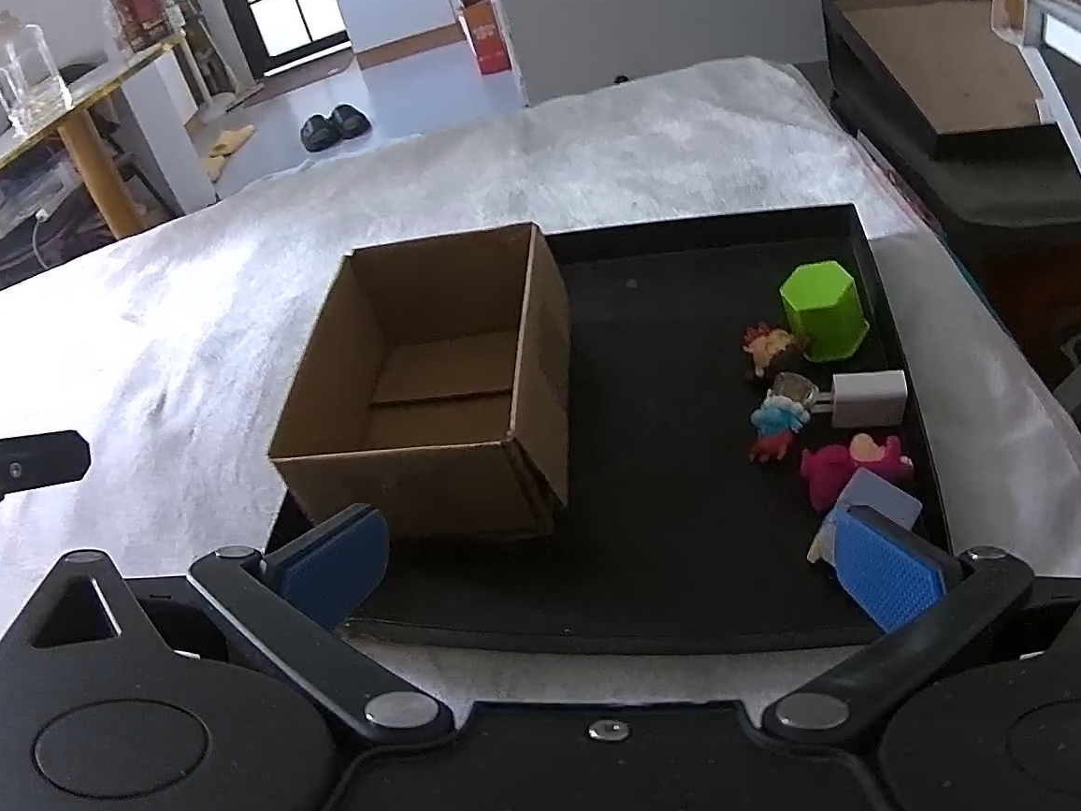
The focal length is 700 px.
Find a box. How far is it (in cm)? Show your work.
Location: (426, 406)
Opposite edges: (294, 381), (567, 381)
Apparent span = 567 − 294 = 273 px
Physical span ≈ 17.4 cm
Distance from the camera = focal length × physical span / apparent span = 700 × 17.4 / 273 = 44.6 cm
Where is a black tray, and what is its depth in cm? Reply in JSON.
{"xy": [675, 550], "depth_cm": 37.5}
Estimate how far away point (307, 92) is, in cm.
265.3
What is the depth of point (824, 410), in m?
0.413
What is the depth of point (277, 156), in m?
2.175
